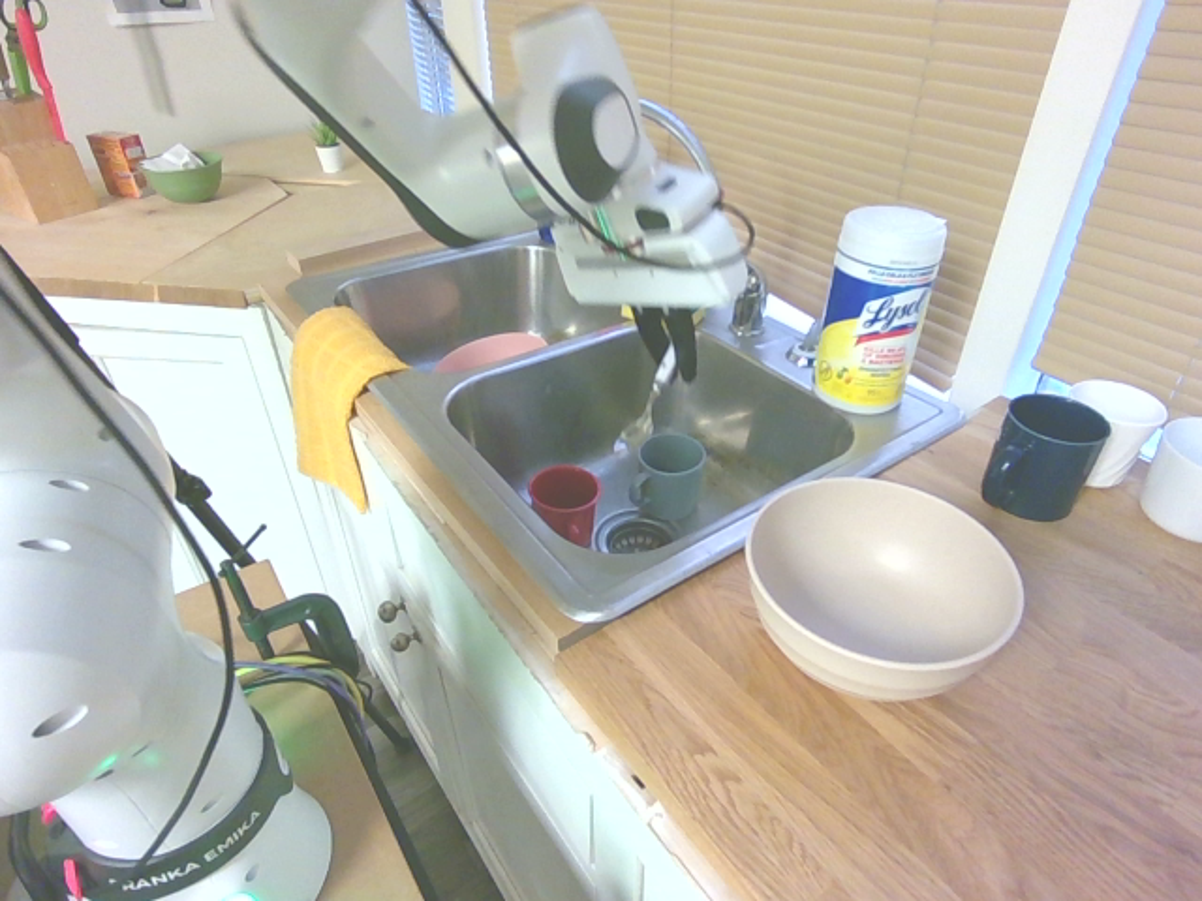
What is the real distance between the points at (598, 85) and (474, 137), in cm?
9.6
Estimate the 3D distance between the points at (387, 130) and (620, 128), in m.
0.164
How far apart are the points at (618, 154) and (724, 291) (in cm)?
15.7
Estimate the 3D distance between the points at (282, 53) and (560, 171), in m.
0.184
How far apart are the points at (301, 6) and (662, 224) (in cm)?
31.5
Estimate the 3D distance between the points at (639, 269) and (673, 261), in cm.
4.1
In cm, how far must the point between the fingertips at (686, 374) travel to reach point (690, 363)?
2.3
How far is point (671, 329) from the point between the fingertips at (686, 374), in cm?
6.6
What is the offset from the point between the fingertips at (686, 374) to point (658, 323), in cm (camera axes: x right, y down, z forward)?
-3.2, -4.6, -3.9
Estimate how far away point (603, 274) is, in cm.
72.0
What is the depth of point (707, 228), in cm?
61.8
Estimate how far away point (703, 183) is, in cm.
62.0
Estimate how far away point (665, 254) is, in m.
0.654
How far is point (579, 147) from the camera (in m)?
0.510
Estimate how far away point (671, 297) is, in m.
0.683
